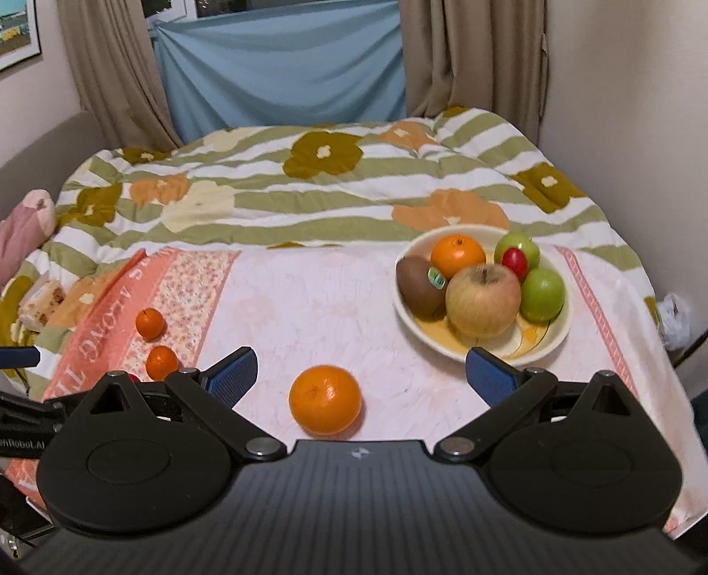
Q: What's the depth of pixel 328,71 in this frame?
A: 51.0 in
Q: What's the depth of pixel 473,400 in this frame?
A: 10.5 in
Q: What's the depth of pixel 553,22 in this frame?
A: 34.5 in
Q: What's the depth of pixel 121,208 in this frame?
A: 34.1 in
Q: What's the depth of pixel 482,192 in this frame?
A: 31.5 in
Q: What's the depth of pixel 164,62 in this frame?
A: 45.1 in
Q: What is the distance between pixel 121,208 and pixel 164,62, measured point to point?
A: 34.0 in
